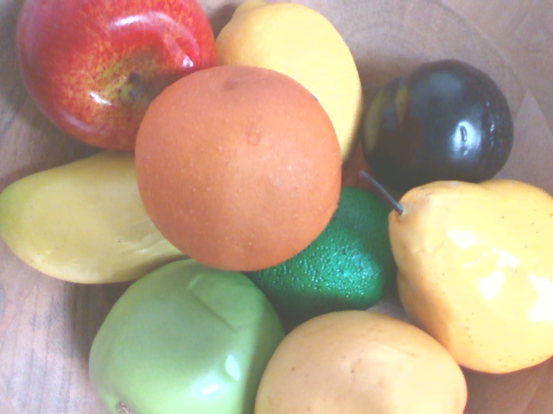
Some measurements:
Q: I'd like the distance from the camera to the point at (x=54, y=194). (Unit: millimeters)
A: It's 218 mm away.
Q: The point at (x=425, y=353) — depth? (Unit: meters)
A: Maybe 0.190 m.
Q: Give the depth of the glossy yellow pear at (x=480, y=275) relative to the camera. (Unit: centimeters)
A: Close to 19.0 cm.
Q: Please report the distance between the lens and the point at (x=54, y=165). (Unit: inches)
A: Close to 9.6 in.
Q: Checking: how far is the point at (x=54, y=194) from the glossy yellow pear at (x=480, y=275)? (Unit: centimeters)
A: Close to 17.0 cm.
